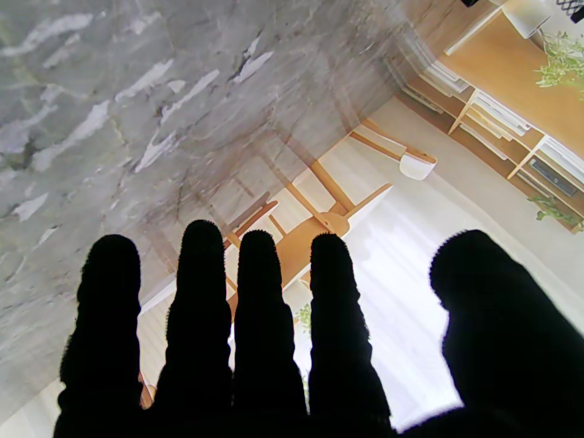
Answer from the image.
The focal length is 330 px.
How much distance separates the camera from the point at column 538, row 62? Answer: I'd say 608 mm.
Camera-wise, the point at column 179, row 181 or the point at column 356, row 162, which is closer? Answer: The point at column 179, row 181 is closer.
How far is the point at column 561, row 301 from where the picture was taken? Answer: Somewhere near 469 mm.
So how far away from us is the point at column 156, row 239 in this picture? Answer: The camera is 288 mm from the point at column 156, row 239.
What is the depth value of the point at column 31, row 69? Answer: Roughly 87 mm.
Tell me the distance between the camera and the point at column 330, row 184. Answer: Depth: 542 mm.
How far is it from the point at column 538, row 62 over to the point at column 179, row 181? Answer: Around 687 mm, point to point.
